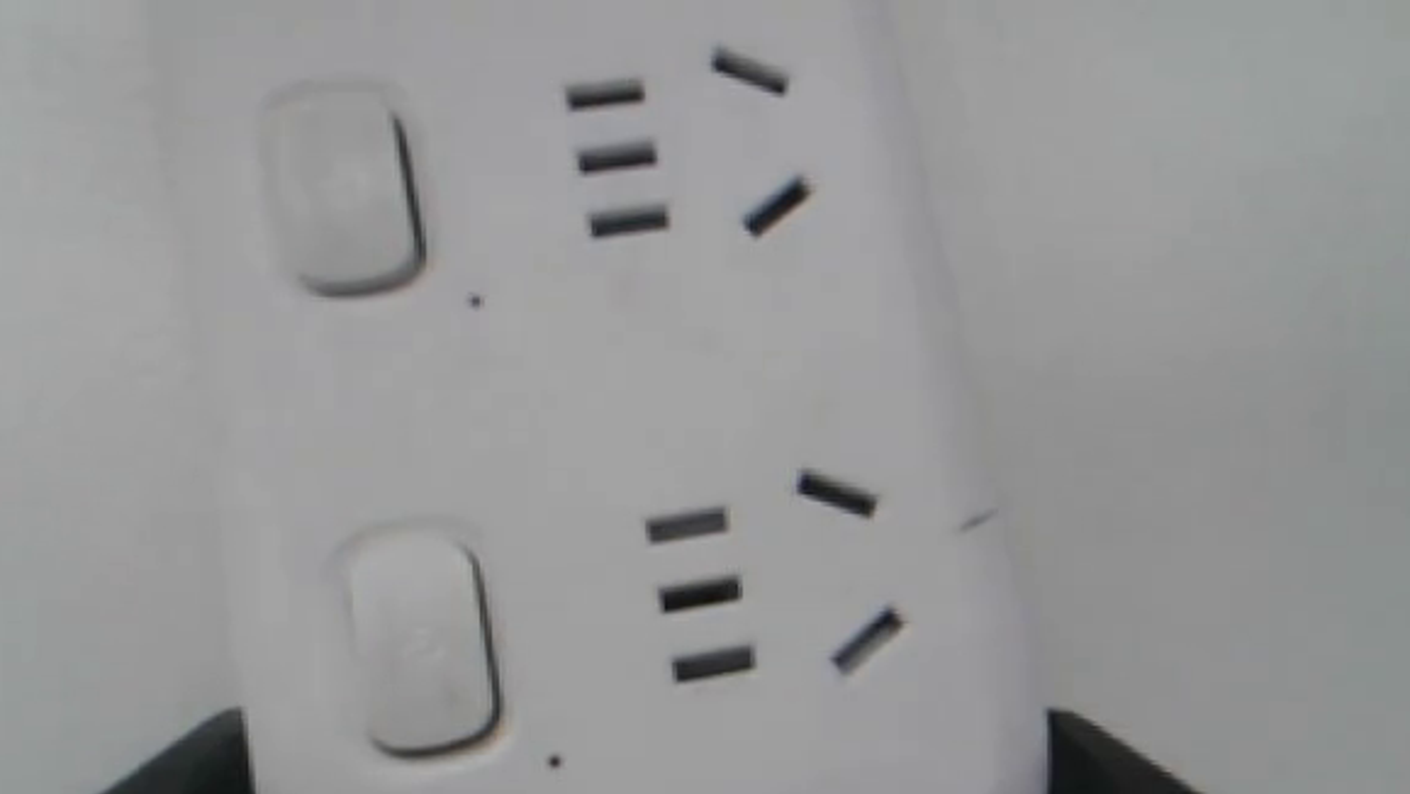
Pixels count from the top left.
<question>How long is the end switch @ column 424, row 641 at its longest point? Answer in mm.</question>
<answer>Roughly 19 mm.</answer>
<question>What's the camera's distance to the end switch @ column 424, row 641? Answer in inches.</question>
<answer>Roughly 4.0 in from the viewpoint.</answer>
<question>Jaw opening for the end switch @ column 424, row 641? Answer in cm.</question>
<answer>Looks like 1.1 cm.</answer>
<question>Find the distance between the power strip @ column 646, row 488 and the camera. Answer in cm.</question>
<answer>The camera is 10.7 cm from the power strip @ column 646, row 488.</answer>
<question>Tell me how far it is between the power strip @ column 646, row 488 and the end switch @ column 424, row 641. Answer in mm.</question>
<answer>Looks like 24 mm.</answer>
